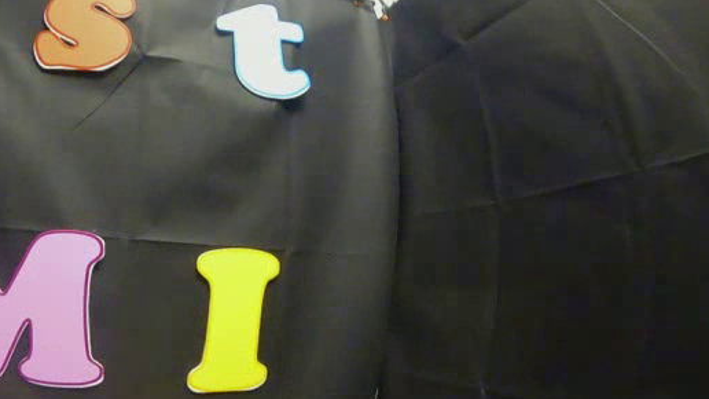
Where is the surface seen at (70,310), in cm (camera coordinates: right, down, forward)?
(-45.5, 20.9, 59.5)

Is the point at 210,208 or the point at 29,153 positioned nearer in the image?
the point at 29,153

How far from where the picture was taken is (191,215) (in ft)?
2.506

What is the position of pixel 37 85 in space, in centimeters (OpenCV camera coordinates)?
(-55.9, -26.4, 64.8)

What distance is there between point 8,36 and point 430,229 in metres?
0.992

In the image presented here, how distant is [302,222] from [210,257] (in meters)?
0.217

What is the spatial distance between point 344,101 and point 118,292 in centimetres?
71.2

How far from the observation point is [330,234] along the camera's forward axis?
933mm

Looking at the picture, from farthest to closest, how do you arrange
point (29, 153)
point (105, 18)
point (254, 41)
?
point (254, 41), point (105, 18), point (29, 153)

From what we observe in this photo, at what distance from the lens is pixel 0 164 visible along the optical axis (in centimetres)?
57.5

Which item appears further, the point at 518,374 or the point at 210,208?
the point at 210,208

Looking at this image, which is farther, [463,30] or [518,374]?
[463,30]

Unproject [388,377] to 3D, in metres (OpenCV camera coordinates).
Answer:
(0.104, 0.427, 0.916)

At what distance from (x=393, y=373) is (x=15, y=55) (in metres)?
1.085

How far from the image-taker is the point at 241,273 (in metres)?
0.793

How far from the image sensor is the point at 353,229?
3.180 feet

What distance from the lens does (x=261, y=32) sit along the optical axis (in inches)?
38.62

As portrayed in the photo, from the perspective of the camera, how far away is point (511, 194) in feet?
2.700

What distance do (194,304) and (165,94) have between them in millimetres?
466

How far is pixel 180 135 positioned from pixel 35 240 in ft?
1.157

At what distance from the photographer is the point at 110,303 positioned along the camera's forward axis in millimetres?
641

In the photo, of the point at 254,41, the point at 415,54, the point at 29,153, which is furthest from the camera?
the point at 415,54

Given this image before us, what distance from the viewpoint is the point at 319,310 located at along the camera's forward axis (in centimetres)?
87.6
